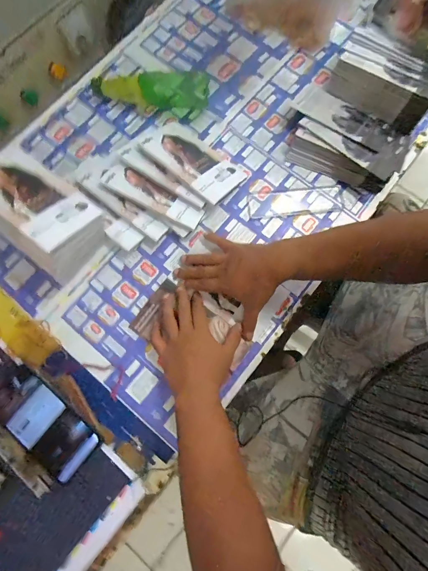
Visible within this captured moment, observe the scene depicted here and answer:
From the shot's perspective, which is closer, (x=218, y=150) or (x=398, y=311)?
(x=398, y=311)

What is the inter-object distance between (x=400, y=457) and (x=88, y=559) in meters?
0.428

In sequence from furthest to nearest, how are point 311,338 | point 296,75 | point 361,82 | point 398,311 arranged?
1. point 311,338
2. point 296,75
3. point 361,82
4. point 398,311

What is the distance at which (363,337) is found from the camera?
45.8 centimetres

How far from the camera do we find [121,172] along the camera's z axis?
50.2 centimetres

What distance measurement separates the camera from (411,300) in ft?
1.487

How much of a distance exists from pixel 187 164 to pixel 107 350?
33.7 centimetres

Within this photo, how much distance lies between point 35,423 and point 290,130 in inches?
24.54

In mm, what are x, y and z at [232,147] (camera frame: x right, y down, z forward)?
(34, -260, 551)

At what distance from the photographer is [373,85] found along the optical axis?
20.36 inches

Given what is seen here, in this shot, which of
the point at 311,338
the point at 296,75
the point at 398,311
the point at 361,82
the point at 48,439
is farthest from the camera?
the point at 311,338

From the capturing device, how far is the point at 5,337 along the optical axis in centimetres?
46.1

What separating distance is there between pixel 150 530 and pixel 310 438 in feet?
3.409

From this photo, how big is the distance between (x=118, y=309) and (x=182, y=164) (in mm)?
268

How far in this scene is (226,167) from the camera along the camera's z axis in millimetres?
520

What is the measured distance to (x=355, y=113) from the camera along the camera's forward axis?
0.536 metres

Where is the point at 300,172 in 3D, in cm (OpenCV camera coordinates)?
(15.8, -20.7, 53.6)

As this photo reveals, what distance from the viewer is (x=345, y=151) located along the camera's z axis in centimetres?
50.0

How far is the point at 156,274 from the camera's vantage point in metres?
0.490

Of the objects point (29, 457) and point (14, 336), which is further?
point (14, 336)

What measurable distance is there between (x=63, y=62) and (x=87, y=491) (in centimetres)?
76.6

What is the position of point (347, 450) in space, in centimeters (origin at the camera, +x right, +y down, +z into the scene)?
(17.3, 21.5, 38.0)
